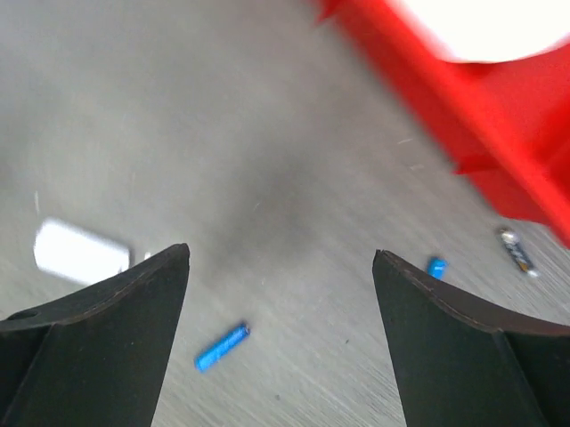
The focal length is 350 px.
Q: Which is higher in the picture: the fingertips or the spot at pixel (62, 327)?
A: the fingertips
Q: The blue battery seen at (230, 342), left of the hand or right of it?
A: left
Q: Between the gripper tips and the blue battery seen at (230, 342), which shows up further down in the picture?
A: the blue battery seen at (230, 342)
